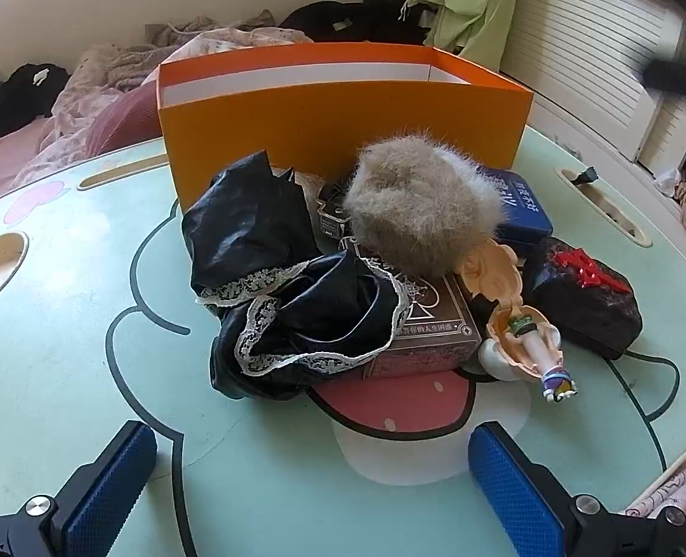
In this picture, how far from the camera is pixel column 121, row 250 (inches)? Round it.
7
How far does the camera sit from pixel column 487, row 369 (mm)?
122
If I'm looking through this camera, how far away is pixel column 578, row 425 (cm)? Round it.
12
